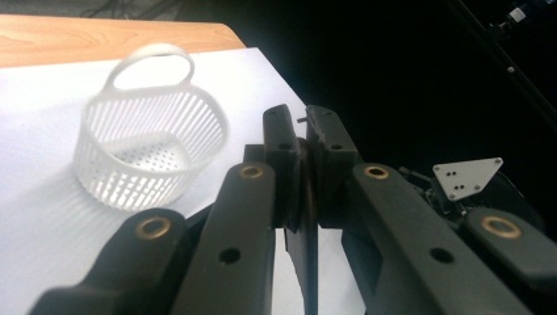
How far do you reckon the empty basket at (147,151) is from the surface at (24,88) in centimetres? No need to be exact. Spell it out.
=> Thirteen centimetres
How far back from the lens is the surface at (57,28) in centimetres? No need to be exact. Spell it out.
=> Thirty-eight centimetres
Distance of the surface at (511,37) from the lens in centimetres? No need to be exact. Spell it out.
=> Ninety-eight centimetres
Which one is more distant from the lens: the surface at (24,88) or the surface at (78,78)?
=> The surface at (78,78)
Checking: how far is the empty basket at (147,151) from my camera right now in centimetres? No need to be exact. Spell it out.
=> Thirty-four centimetres
